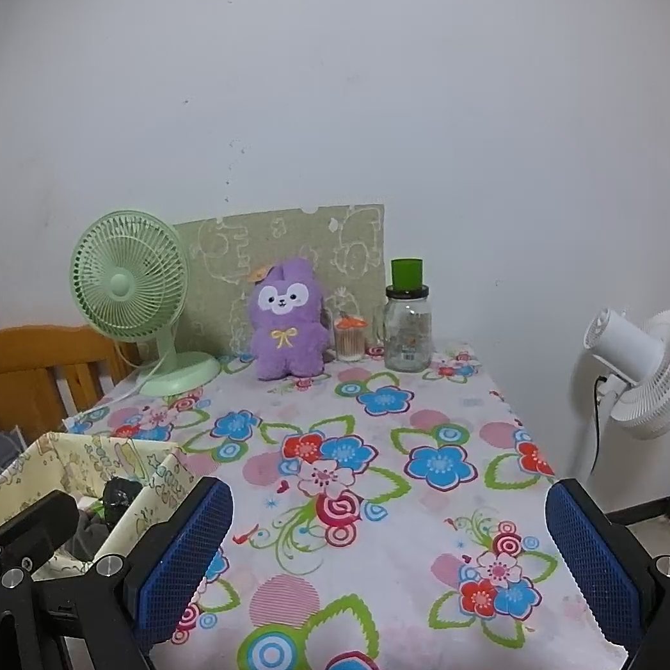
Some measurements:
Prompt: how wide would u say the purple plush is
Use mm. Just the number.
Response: 127

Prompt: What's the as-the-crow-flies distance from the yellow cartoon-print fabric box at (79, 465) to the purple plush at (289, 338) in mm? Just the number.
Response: 399

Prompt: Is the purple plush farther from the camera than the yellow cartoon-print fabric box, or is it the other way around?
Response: purple plush

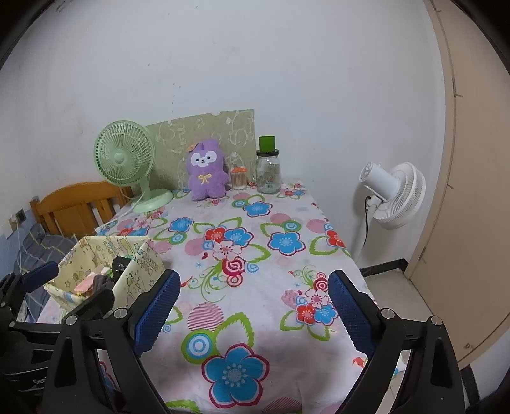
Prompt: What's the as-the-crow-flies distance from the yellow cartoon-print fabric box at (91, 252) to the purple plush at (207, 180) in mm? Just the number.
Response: 417

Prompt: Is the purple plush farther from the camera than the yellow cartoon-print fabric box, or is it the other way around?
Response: purple plush

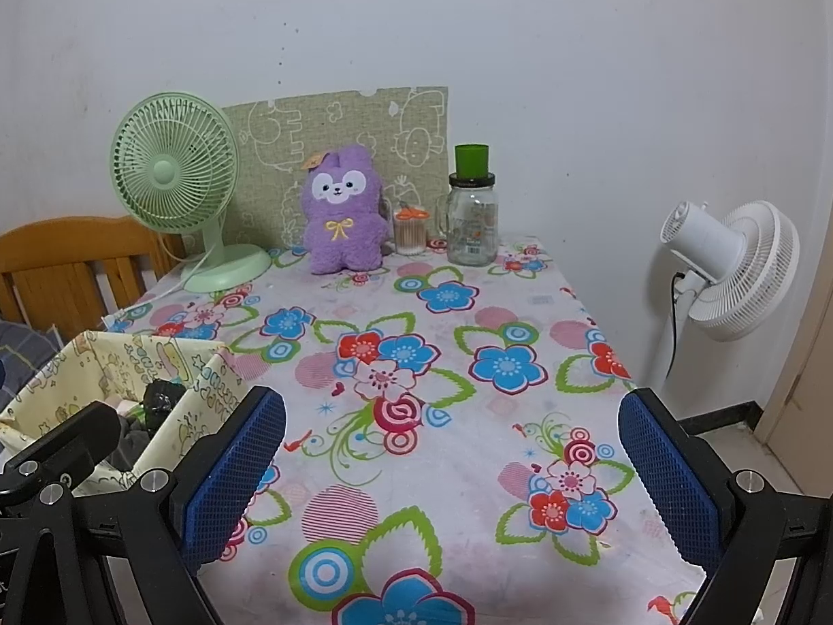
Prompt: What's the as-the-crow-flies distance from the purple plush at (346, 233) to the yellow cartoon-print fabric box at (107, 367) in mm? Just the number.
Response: 407

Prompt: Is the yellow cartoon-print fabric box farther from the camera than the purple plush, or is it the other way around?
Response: purple plush

